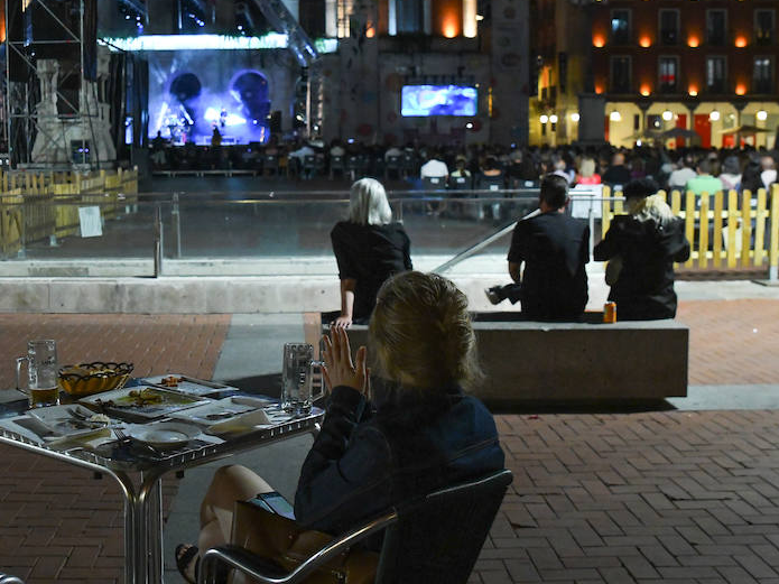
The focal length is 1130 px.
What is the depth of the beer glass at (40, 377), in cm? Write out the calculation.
Edge pixels: (37, 339), (36, 406)
True span ≈ 24.2 cm
Span in the image = √((37 − 36)² + (406 − 339)²) = 67 px
Depth = focal length × true span ÷ span in the image = 1130 × 24.2 ÷ 67 = 408.1 cm
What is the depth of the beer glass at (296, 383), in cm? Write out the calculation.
Edge pixels: (303, 342), (298, 415)
True span ≈ 26.1 cm
Span in the image = √((303 − 298)² + (415 − 342)²) = 73 px
Depth = focal length × true span ÷ span in the image = 1130 × 26.1 ÷ 73 = 404.0 cm
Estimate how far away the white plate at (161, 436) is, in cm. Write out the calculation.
Edge pixels: (126, 433), (197, 433)
True span ≈ 21.2 cm
Span in the image = 197 − 126 = 71 px
Depth = focal length × true span ÷ span in the image = 1130 × 21.2 ÷ 71 = 337.4 cm
